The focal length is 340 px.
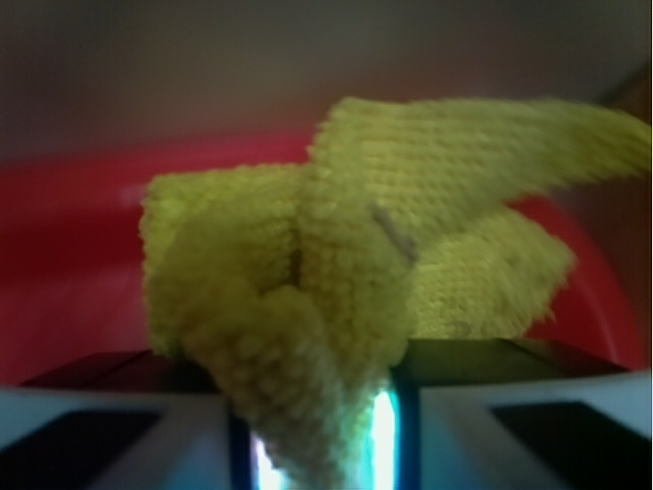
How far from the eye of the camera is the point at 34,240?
63mm

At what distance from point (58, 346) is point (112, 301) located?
14mm

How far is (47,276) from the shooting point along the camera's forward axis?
0.219ft

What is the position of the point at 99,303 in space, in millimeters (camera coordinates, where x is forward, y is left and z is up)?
(69, 44, -11)

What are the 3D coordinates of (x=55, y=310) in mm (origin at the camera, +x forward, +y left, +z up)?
(67, 53, -13)

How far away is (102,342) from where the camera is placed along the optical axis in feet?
0.222

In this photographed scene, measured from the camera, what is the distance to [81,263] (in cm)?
6.8

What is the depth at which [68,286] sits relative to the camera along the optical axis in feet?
0.223

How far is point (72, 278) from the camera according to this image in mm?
68

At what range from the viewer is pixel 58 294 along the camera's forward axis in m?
0.067

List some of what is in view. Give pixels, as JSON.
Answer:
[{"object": "yellow cloth", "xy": [347, 255]}]

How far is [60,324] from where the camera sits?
6.6 cm
